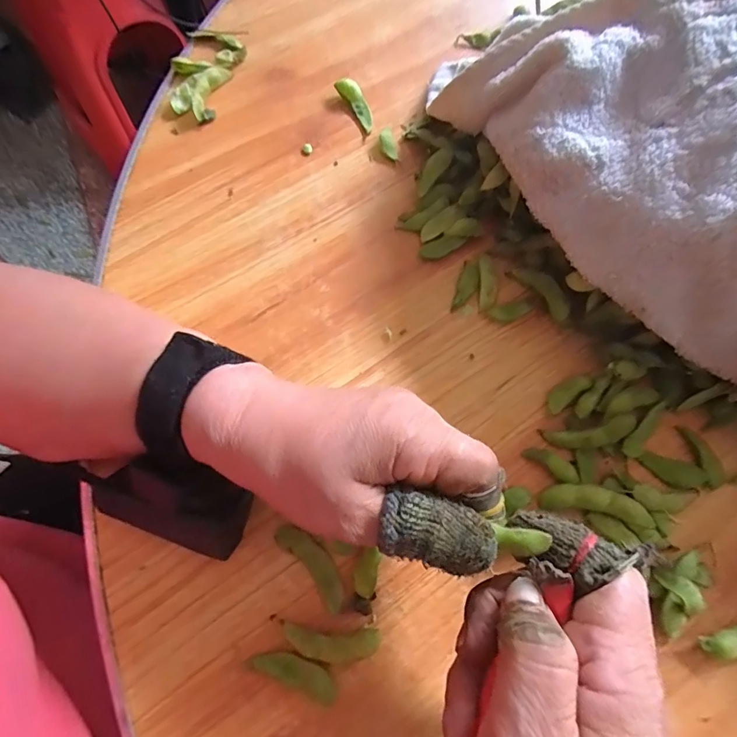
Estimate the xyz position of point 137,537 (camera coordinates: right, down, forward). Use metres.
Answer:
(-0.125, 0.091, 0.236)

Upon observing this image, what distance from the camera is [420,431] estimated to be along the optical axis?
176mm

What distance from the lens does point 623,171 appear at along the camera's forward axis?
21.6 cm

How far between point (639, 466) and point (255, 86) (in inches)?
14.88

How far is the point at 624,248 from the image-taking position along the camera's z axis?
0.708 ft

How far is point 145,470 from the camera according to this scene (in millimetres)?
207

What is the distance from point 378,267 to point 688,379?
0.200 m

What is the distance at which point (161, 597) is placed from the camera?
0.745 feet

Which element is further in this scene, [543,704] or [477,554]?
[477,554]

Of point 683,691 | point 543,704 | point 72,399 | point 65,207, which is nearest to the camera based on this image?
point 543,704

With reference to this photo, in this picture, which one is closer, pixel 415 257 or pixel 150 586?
pixel 150 586

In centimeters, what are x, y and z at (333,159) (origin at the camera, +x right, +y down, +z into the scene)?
(-2.6, -15.2, 31.9)

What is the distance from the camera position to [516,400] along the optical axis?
26.6 centimetres

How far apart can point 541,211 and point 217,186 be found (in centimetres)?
21.7

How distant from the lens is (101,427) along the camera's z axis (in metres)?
0.205

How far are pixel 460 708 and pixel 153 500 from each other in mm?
159

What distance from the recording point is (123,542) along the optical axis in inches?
9.26

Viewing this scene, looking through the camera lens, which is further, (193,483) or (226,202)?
(226,202)

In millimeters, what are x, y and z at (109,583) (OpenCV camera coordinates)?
(-135, 112, 229)

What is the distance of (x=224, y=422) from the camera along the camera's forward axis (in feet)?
0.601

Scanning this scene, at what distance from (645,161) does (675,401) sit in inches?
5.48

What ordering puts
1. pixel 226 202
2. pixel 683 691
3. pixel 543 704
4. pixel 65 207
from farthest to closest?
pixel 65 207 → pixel 226 202 → pixel 683 691 → pixel 543 704

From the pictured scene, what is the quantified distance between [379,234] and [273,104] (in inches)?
5.57
